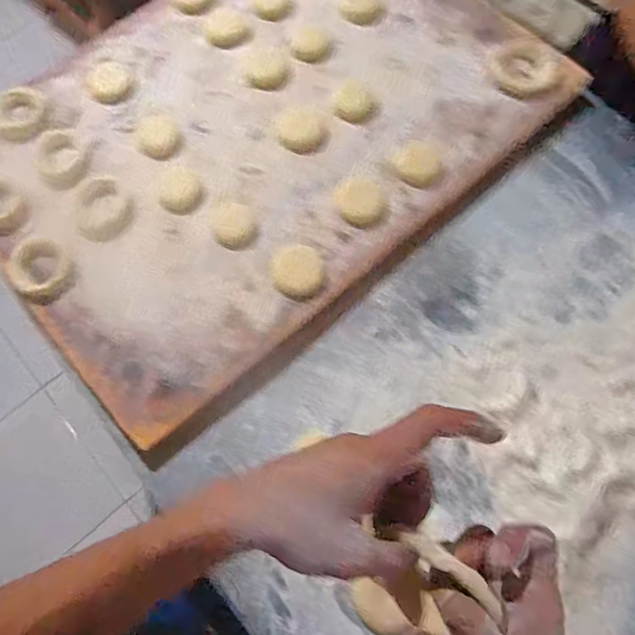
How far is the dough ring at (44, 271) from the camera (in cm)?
50.3
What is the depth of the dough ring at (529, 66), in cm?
55.5
